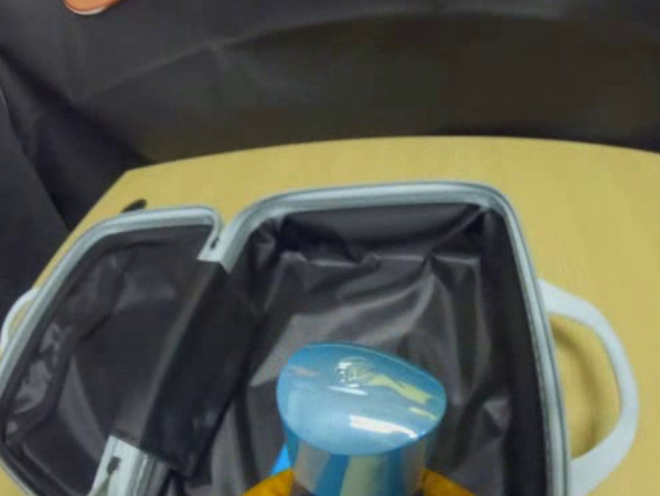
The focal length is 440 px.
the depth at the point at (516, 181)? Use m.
0.475 meters.

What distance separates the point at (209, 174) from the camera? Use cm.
63.5 centimeters.

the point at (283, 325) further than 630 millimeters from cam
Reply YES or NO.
NO.

